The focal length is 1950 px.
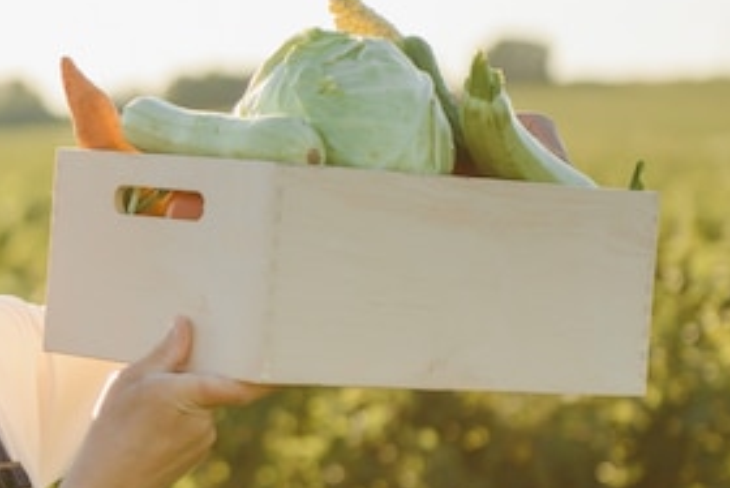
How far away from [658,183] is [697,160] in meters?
15.7

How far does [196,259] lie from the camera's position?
8.78 feet

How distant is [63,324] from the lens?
2.88 m

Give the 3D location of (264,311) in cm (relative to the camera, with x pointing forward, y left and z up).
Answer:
(256, 13, -9)

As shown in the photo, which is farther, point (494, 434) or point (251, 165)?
point (494, 434)

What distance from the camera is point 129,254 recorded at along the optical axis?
2773mm

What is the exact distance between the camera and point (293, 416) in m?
6.44

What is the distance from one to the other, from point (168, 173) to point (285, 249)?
247mm

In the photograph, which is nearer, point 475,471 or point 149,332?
point 149,332

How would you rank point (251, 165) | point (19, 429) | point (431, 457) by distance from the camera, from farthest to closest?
point (431, 457)
point (19, 429)
point (251, 165)

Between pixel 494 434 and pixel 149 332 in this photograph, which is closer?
pixel 149 332

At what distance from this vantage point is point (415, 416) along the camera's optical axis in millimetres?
5998

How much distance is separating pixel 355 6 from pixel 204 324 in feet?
1.89

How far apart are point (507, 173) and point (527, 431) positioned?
10.5 feet

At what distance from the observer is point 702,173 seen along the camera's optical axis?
30322 mm

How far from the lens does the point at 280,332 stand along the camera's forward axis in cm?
258

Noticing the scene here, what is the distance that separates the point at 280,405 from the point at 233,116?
3755 millimetres

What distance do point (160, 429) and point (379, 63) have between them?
588mm

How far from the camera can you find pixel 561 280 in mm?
2834

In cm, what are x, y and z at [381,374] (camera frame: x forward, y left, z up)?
(269, -2, -18)

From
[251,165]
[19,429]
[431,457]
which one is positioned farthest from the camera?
[431,457]

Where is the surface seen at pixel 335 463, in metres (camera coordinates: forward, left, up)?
(6.03, 0.09, -0.68)

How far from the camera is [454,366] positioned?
2777 millimetres
